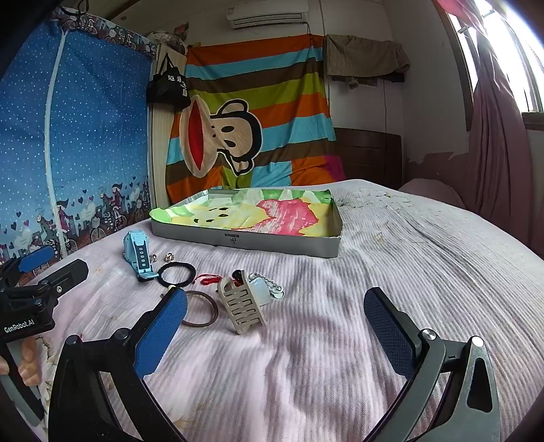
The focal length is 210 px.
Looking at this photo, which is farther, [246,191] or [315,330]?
[246,191]

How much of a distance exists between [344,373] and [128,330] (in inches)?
6.05

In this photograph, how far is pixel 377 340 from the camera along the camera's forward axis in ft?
0.498

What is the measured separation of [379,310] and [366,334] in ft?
0.332

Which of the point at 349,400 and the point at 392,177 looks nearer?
the point at 349,400

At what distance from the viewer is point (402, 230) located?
0.324 metres

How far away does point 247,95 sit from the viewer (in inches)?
58.34

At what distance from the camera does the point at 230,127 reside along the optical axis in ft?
4.912

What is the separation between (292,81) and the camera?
1.435 meters

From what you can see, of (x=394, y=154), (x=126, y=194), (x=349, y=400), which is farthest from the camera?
(x=394, y=154)

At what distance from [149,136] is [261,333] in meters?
1.459

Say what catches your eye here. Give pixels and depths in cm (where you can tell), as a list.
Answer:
- thin brown ring (200, 311)
- red cord (209, 281)
- black hair tie (176, 274)
- light blue watch (137, 250): 24.5 cm
- shallow grey box (244, 241): 31.6 cm

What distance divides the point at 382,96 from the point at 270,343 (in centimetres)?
202.7

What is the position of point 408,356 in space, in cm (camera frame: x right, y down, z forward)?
(5.1, 4.8, 5.6)

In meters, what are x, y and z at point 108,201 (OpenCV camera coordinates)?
(-0.828, -0.139, 0.802)

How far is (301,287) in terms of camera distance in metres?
0.231

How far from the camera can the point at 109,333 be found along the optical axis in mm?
139

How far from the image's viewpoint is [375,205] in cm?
44.8
